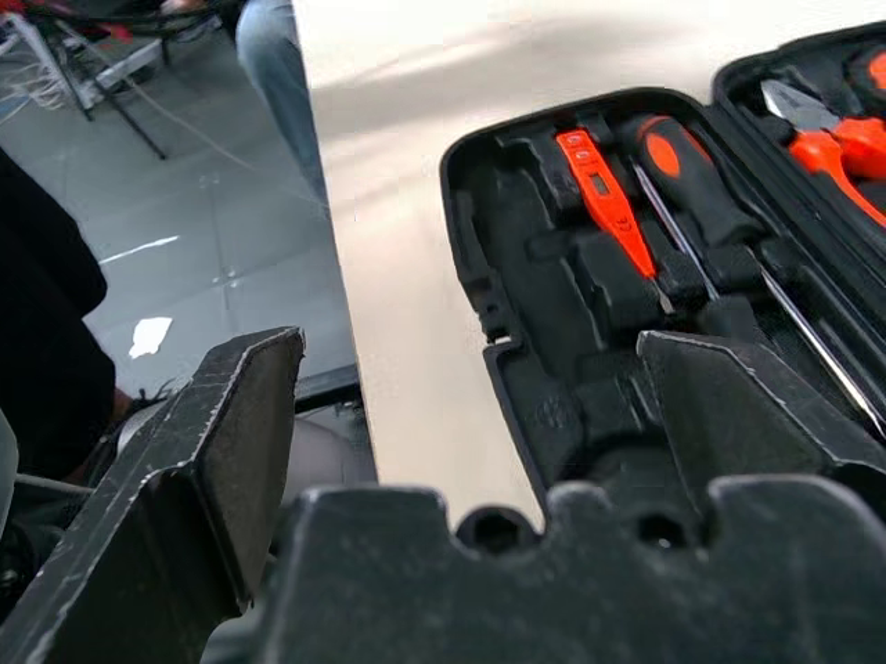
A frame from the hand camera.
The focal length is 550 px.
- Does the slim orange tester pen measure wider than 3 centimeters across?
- no
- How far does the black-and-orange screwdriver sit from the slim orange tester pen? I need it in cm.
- 4.2 centimeters
